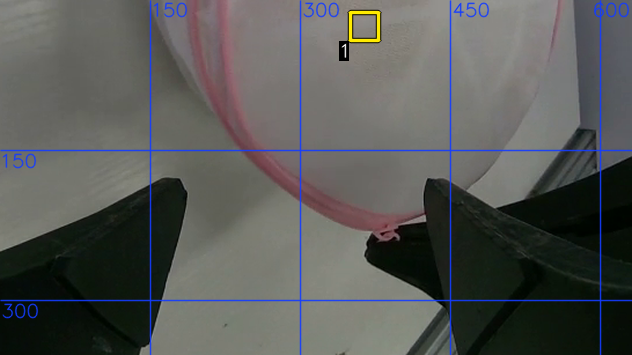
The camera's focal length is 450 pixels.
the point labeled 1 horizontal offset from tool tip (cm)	right: 2.1
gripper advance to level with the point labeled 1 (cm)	4.7
